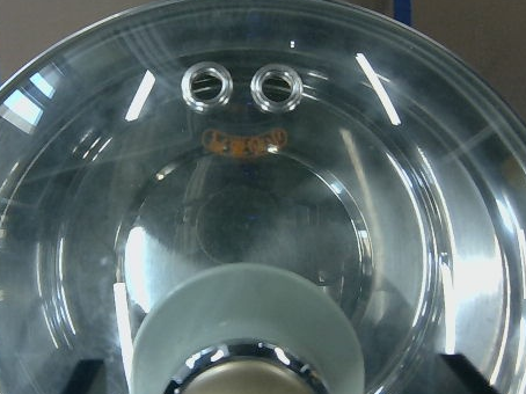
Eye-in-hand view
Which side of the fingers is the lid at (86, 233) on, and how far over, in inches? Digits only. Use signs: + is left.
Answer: 3.1
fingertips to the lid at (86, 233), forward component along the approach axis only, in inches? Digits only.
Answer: 3.8
